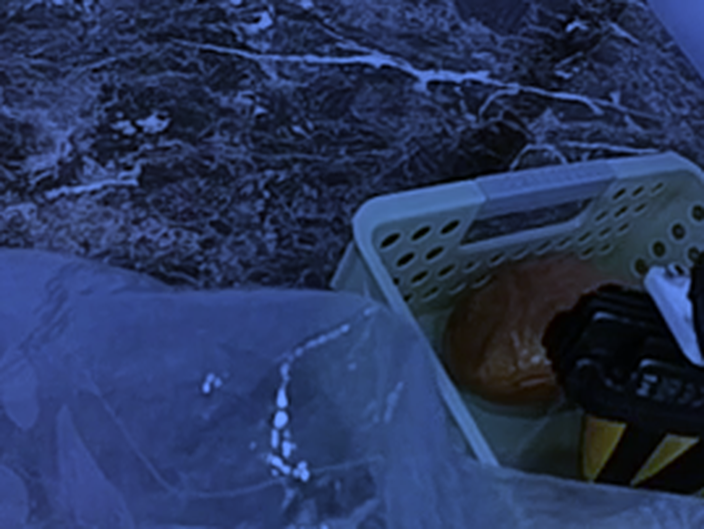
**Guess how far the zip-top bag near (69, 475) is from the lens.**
around 28.0 centimetres

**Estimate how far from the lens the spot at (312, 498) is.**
around 29.2 centimetres

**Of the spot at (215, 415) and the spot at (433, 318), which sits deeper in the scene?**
the spot at (433, 318)

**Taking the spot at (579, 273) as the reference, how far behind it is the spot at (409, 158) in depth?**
around 8.9 centimetres

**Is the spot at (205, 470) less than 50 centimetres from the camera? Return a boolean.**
true

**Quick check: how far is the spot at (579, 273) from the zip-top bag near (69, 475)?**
around 22.3 centimetres

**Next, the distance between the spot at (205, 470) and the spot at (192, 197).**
around 14.3 centimetres

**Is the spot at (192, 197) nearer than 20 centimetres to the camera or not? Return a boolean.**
false

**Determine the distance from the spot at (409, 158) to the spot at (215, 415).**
around 20.8 centimetres

